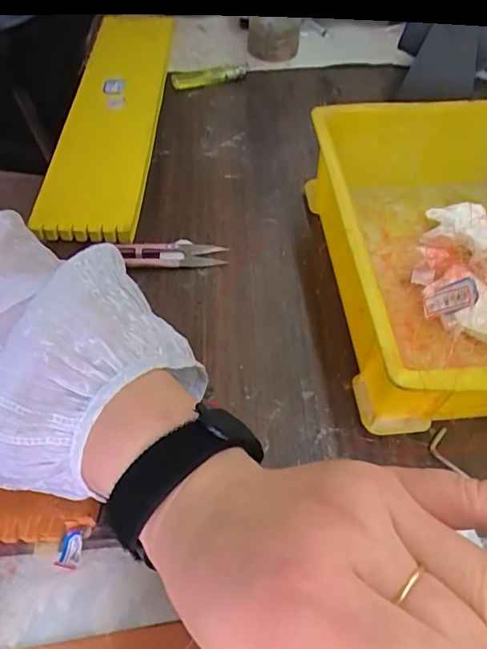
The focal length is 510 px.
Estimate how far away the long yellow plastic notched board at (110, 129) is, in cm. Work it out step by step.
Edge pixels: (127, 15), (80, 242)
Physical size ≈ 21.7 cm
Size in pixels = √((127 − 80)² + (242 − 15)²) = 232 px
Distance = focal length × physical size / size in pixels = 510 × 21.7 / 232 = 47.7 cm
